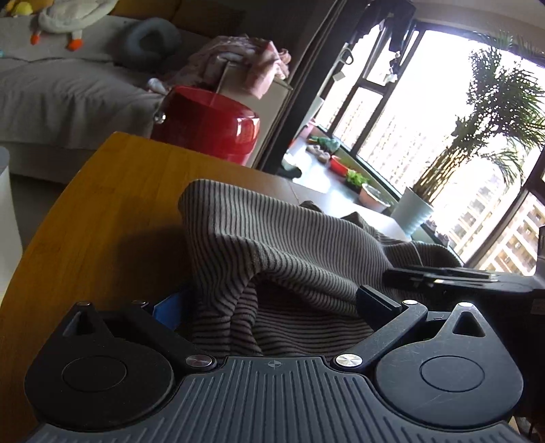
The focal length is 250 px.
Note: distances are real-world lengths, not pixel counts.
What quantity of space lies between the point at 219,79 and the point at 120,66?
2.207 ft

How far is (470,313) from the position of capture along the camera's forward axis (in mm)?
76

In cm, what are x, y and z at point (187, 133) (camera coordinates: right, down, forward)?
(-17.9, -19.2, 48.7)

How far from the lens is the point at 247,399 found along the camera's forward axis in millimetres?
48

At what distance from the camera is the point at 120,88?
26.17 inches

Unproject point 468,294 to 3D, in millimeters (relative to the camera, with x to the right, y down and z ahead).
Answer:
(142, 50, 141)

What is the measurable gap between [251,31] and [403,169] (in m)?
2.059

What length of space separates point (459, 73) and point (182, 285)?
2.987m

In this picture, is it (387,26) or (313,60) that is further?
(387,26)

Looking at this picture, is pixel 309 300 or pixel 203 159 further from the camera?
pixel 203 159

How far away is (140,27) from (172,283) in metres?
1.339

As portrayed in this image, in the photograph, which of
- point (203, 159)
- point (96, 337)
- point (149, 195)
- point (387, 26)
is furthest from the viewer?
point (387, 26)

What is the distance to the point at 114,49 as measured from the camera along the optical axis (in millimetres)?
870

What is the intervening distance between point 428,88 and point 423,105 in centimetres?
23.0

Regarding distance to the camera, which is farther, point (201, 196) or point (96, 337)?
point (201, 196)

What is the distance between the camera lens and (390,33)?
2032 millimetres

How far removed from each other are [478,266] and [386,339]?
221.2cm

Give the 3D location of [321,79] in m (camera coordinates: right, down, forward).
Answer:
(0.281, -0.852, 1.302)

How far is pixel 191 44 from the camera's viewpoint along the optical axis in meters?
1.035

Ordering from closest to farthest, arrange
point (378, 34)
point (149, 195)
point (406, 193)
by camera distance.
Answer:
point (149, 195), point (406, 193), point (378, 34)

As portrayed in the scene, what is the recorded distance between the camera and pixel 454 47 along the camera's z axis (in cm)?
171.9

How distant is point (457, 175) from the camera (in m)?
1.799

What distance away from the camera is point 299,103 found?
4.443ft
